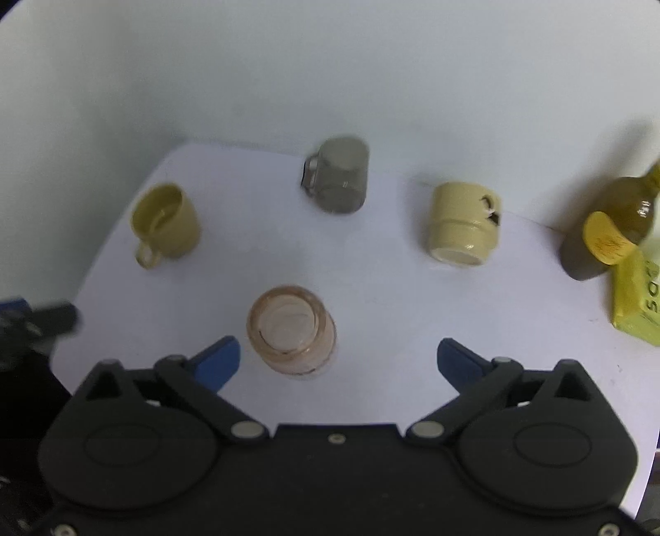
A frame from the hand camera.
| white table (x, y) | (x=371, y=289) |
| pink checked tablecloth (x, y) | no pink checked tablecloth in this image |
